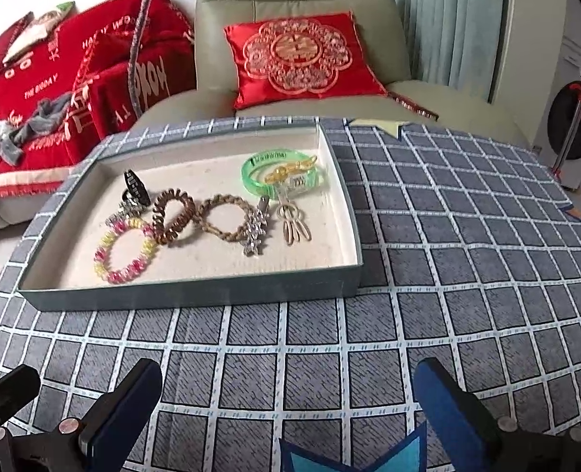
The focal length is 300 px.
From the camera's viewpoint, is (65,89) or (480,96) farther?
(65,89)

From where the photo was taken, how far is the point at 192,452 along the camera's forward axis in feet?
0.433

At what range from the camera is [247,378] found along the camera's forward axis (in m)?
0.166

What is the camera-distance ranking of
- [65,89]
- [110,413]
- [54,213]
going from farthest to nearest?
[65,89], [54,213], [110,413]

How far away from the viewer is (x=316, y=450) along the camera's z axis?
13.3cm

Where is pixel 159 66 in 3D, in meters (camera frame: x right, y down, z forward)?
(-0.507, -0.693, 0.970)

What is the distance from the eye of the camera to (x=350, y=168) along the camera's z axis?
31.9 centimetres

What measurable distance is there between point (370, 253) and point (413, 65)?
1155 mm

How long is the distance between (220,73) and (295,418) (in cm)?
105.2

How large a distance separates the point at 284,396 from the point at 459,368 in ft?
0.381

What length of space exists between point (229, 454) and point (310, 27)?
994mm

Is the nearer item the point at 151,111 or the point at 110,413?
the point at 110,413

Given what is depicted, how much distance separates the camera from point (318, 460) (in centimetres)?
12.9

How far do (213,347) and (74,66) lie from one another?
5.516 ft

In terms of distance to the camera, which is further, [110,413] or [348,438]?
[348,438]

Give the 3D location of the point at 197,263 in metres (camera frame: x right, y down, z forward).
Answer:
(-0.073, 0.021, 0.228)

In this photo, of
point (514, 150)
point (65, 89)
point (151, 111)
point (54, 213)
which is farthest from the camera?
point (65, 89)

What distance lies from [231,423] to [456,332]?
16.1cm

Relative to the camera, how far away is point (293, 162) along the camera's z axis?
302mm

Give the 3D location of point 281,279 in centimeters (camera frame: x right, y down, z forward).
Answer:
(-0.6, 2.7, 18.2)

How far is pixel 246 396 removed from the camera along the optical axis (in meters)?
0.158

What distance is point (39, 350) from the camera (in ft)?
0.577

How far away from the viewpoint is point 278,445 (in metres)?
0.136
